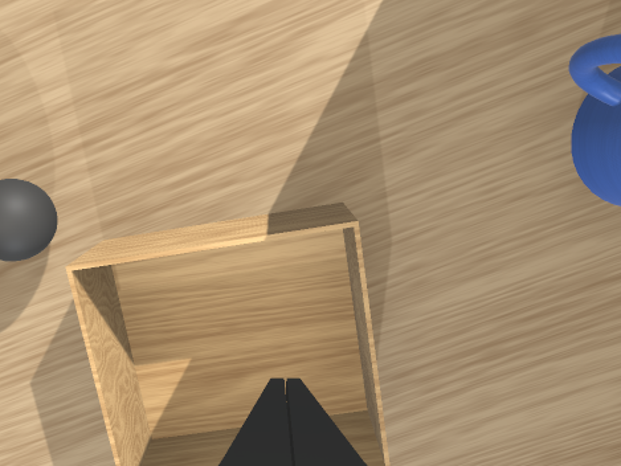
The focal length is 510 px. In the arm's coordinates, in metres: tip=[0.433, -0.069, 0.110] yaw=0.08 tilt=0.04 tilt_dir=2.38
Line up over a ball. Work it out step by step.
Ball: at (11, 220)
Going straight down, the gripper lands at: (281, 292)
Offset right in the image ≈ -0.122 m
Offset up in the image ≈ 0.042 m
Image right, in the arm's axes = (cos(yaw), sin(yaw)) = (cos(0.08), sin(0.08)) = (0.997, 0.080)
Image up, in the arm's axes = (-sin(yaw), cos(yaw)) = (-0.080, 0.997)
Move = offset right * image right + offset up * image up = -0.122 * (0.997, 0.080) + 0.042 * (-0.080, 0.997) = (-0.125, 0.032) m
Target = tip + move = (0.433, -0.069) + (-0.125, 0.032) = (0.308, -0.037) m
Length of the move = sqrt((-0.125)^2 + 0.032^2) = 0.129 m
Lined up already (within 0.02 m)? 0.129 >= 0.02, so no
